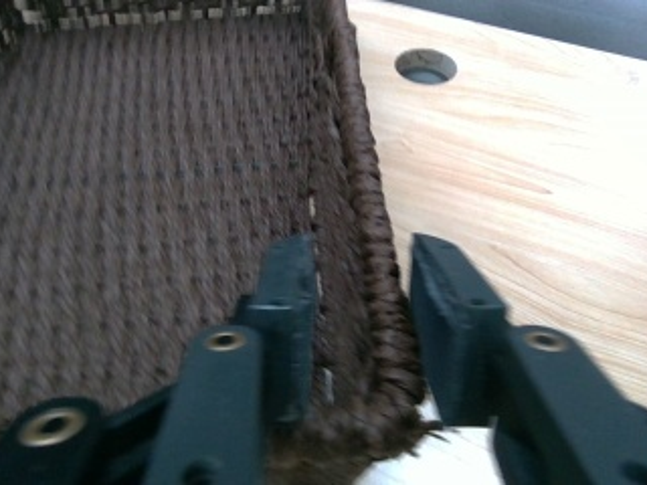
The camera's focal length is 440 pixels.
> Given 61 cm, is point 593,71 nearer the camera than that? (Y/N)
Y.
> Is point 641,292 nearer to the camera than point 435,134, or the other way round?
Point 641,292.
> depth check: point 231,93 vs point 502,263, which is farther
Point 231,93.
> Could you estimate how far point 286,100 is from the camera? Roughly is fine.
Approx. 31 cm.
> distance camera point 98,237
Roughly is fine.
Approx. 24 cm.
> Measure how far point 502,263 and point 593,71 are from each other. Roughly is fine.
Approx. 21 cm.
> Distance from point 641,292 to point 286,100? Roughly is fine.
Approx. 25 cm.
